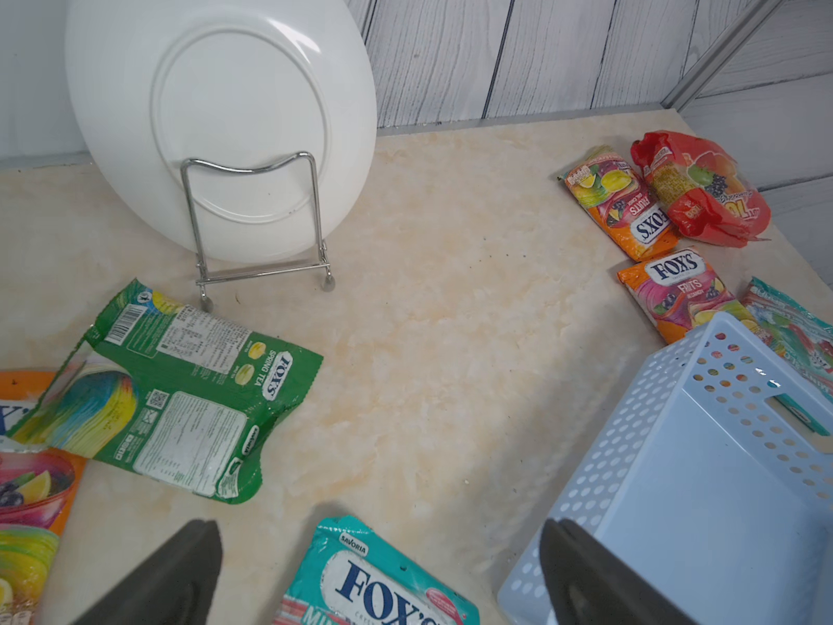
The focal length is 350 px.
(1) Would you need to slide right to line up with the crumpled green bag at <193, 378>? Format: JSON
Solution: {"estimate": false}
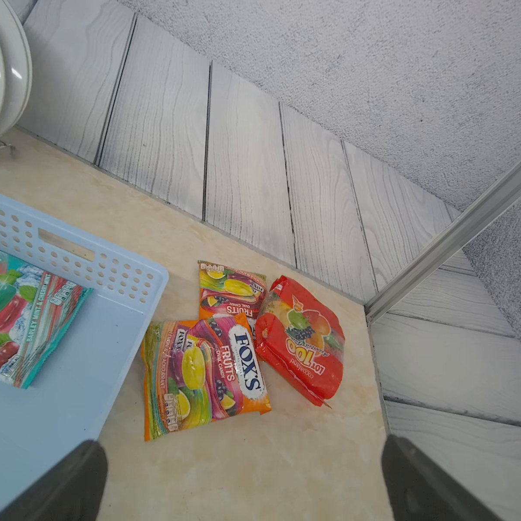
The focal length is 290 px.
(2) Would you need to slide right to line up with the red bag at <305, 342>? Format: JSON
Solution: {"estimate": true}
